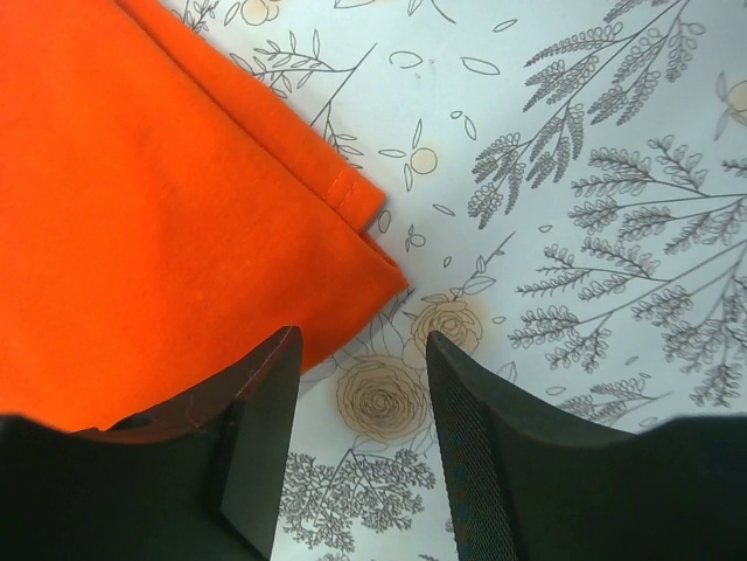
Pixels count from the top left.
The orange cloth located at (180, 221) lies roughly 3 in from the fingertips.
